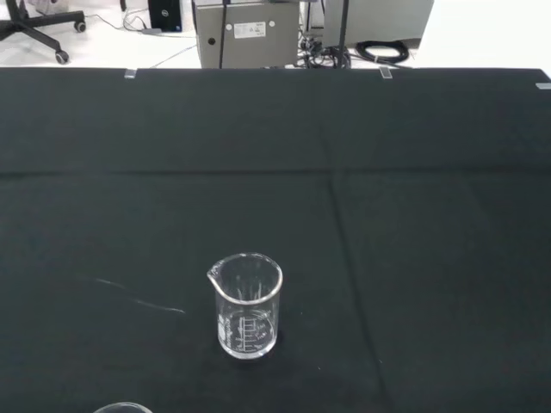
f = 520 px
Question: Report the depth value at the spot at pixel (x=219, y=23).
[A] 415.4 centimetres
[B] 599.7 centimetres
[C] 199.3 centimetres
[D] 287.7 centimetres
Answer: [C] 199.3 centimetres

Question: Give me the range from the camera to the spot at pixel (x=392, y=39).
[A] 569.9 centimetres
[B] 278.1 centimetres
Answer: [B] 278.1 centimetres

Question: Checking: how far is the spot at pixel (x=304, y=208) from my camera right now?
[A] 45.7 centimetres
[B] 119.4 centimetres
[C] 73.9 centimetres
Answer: [C] 73.9 centimetres

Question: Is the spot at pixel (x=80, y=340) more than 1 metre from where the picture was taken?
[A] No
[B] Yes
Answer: [A] No

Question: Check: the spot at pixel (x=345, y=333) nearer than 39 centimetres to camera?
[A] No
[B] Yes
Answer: [A] No

